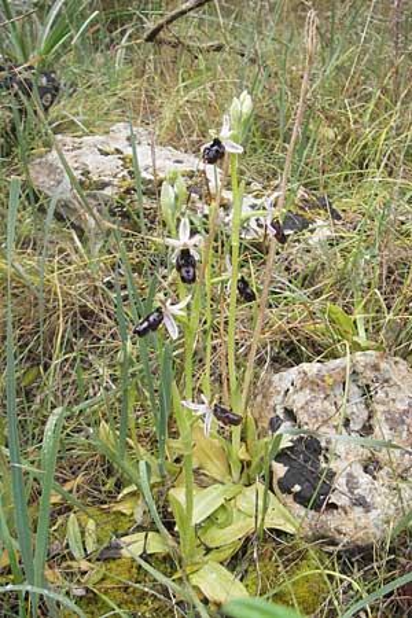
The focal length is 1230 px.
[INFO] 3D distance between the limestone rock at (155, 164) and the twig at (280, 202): 487 millimetres
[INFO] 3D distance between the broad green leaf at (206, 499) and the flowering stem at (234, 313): 146 millimetres
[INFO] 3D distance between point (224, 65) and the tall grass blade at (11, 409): 965 millimetres
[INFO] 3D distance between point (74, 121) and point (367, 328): 604 millimetres
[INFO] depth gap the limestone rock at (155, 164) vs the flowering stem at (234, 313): 425 millimetres
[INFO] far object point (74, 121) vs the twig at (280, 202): Point (74, 121)
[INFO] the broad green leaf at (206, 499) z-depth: 953 millimetres
